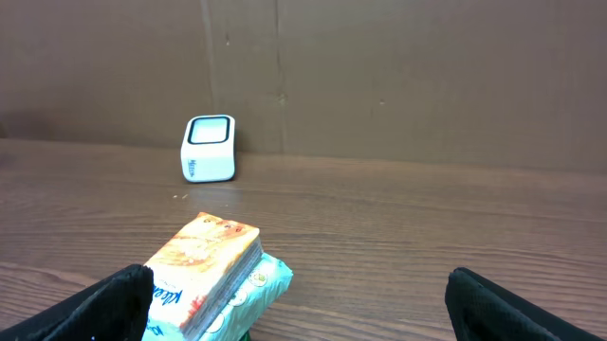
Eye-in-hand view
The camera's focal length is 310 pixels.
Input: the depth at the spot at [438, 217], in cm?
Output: 43.9 cm
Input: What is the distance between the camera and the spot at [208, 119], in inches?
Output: 23.0 in
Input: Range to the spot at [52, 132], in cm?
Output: 76.4 cm
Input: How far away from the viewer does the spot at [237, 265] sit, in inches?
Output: 7.3 in
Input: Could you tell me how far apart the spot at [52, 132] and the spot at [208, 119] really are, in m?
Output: 0.481 m
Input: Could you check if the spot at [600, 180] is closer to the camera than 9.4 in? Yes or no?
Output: no
